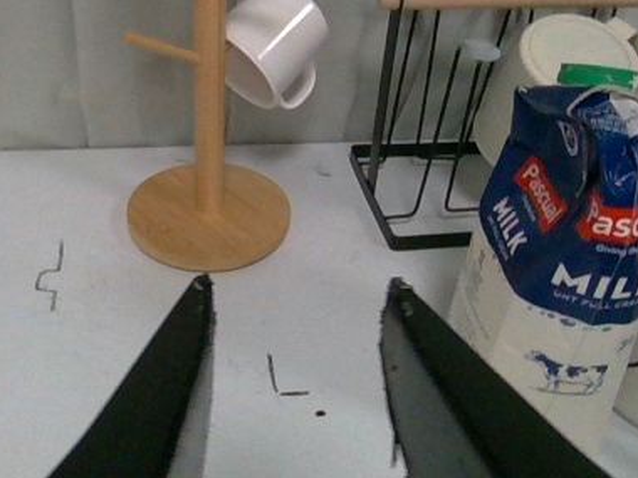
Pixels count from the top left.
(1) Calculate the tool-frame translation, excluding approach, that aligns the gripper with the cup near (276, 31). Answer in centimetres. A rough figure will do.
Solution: right: 3 / down: 9
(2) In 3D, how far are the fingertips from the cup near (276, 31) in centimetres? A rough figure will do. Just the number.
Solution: 37
